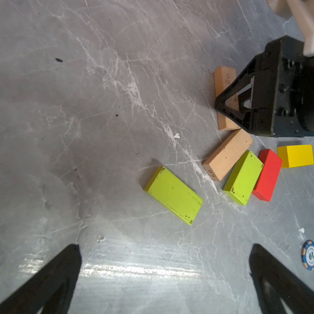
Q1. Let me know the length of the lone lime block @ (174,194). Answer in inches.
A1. 2.5 in.

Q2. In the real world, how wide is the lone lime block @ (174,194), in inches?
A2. 1.2 in.

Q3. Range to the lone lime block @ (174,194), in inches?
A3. 7.2 in.

